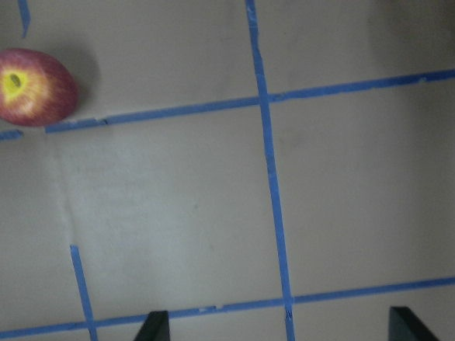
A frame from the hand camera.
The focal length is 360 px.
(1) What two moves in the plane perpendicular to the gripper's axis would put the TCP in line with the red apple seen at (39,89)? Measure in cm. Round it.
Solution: 21cm to the left; 13cm up
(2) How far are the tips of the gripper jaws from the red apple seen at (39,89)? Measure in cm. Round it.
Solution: 31cm
